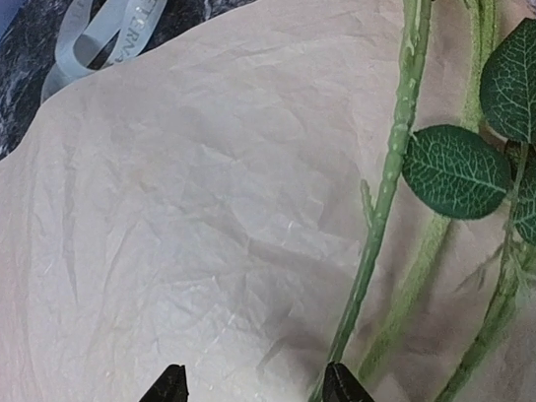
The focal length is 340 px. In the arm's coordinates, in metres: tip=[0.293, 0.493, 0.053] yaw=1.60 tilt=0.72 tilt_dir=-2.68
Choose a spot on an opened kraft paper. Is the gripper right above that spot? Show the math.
Opened kraft paper: pixel (145, 219)
Where the gripper would land: (285, 356)
Gap right in the image ≈ -0.068 m
Gap up in the image ≈ 0.059 m
Image right, in the arm's axes = (cos(yaw), sin(yaw)) = (cos(1.60), sin(1.60)) = (-0.029, 1.000)
Image up, in the arm's axes = (-sin(yaw), cos(yaw)) = (-1.000, -0.029)
Move = gap right * image right + gap up * image up = -0.068 * (-0.029, 1.000) + 0.059 * (-1.000, -0.029) = (-0.057, -0.070) m
Goal = tip + move = (0.293, 0.493) + (-0.057, -0.070) = (0.236, 0.423) m
Length of the move = sqrt((-0.057)^2 + (-0.070)^2) = 0.090 m
Lined up (within 0.02 m)? 0.090 >= 0.02, so no
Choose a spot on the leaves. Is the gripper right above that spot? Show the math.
Leaves: pixel (460, 169)
Where the gripper would land: (285, 356)
Gap right in the image ≈ 0.067 m
Gap up in the image ≈ 0.063 m
Image right, in the arm's axes = (cos(yaw), sin(yaw)) = (cos(1.60), sin(1.60)) = (-0.029, 1.000)
Image up, in the arm's axes = (-sin(yaw), cos(yaw)) = (-1.000, -0.029)
Move = gap right * image right + gap up * image up = 0.067 * (-0.029, 1.000) + 0.063 * (-1.000, -0.029) = (-0.065, 0.065) m
Goal = tip + move = (0.293, 0.493) + (-0.065, 0.065) = (0.228, 0.558) m
Length of the move = sqrt((-0.065)^2 + 0.065^2) = 0.092 m
Lined up (within 0.02 m)? 0.092 >= 0.02, so no
